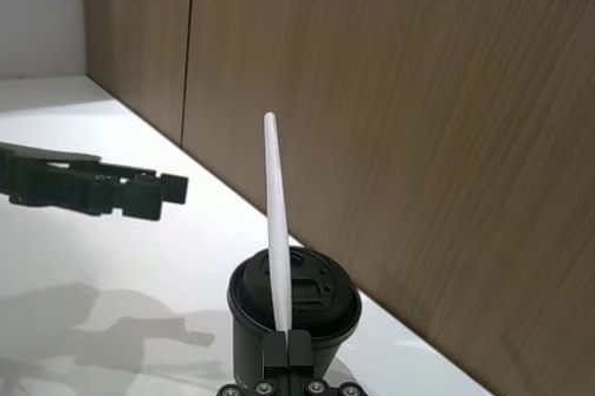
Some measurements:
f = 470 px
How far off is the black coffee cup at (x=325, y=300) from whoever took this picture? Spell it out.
two hundred ninety millimetres
